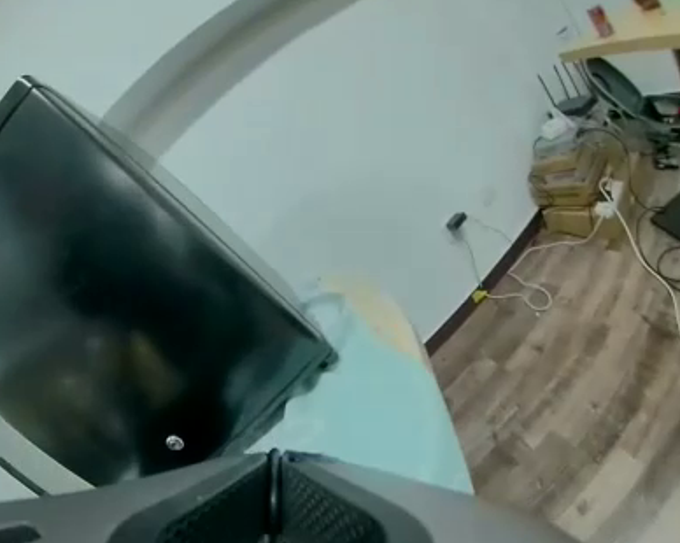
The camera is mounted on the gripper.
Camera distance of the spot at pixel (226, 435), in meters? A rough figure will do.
0.24 meters

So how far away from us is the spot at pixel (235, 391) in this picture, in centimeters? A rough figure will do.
24 centimeters

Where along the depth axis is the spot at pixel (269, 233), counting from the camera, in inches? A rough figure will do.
34 inches

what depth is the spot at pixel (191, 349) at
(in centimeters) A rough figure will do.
22 centimeters

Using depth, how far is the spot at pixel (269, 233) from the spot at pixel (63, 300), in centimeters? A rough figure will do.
71 centimeters

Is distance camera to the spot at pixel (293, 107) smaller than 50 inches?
yes

